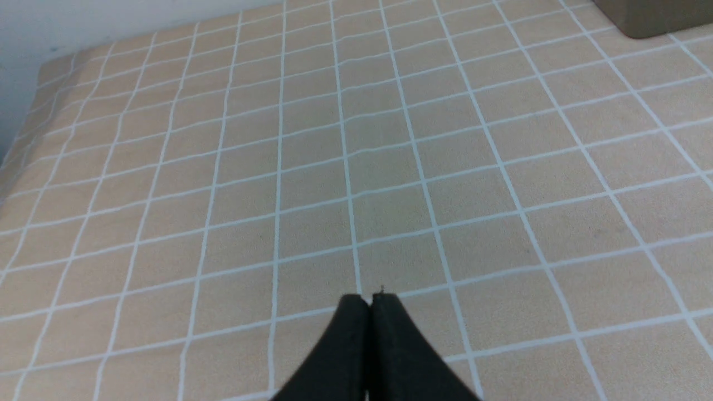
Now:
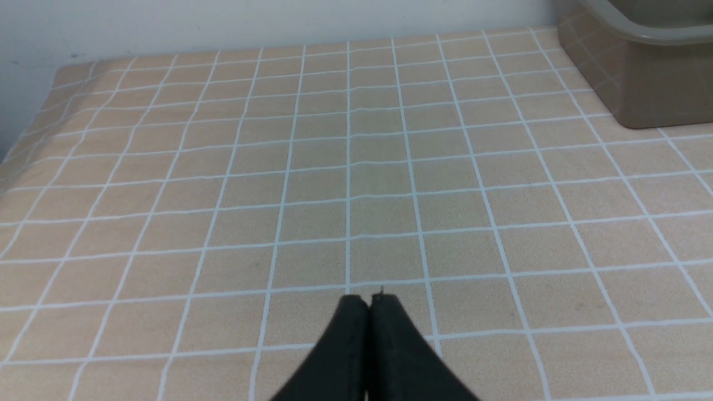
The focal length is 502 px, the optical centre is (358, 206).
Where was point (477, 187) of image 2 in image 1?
[478, 124]
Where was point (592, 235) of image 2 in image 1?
[605, 157]
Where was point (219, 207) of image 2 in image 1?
[216, 184]
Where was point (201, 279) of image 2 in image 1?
[208, 259]
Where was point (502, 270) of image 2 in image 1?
[513, 207]
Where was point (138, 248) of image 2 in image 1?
[141, 237]
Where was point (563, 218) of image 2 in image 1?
[573, 143]
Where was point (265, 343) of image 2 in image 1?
[278, 314]
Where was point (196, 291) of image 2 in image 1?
[203, 271]
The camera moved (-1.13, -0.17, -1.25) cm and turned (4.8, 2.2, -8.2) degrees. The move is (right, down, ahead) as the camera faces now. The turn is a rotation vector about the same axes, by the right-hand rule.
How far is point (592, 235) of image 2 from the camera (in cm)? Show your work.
Match in image 1: (605, 157)
Lens distortion: small
With the camera's turn undone = (605, 157) rotated by (-4.8, -2.2, 8.2) degrees = (583, 233)
Disparity in x = 583 - 592 = -9 px, too small to triangulate
Depth ≈ 30.7 cm
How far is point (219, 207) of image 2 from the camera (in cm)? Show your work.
Match in image 1: (216, 184)
Lens distortion: small
With the camera's turn undone = (216, 184) rotated by (-4.8, -2.2, 8.2) degrees = (197, 204)
Disparity in x = 197 - 219 = -22 px
Pixels from centre = 197 - 358 = -161 px
Depth = (focal length × move right - pixels from centre × move ahead) / disparity = (502 × (-1.13) - (-161) × (-1.25)) / (-22) = (-567.26 - 201.25) / (-22) = -768.51 / (-22) = 34.9 cm
